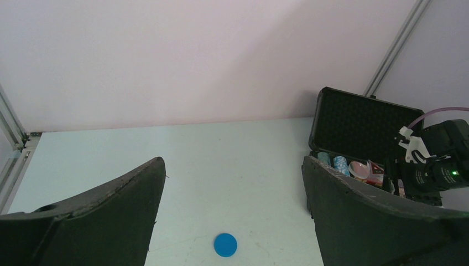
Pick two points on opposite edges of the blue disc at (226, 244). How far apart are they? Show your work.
Physical size ~ 5.1 cm
Edge pixels: (213, 244), (237, 244)
Apparent size = 237 - 213 = 24 px
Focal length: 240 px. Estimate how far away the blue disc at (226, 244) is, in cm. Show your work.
Depth = focal length * physical size / apparent size = 240 * 5.1 / 24 = 51.0 cm
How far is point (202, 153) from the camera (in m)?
0.707
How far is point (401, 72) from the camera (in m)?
0.839
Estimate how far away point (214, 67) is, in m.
0.696
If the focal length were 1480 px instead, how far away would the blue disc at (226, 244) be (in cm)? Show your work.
Depth = focal length * physical size / apparent size = 1480 * 5.1 / 24 = 314.5 cm
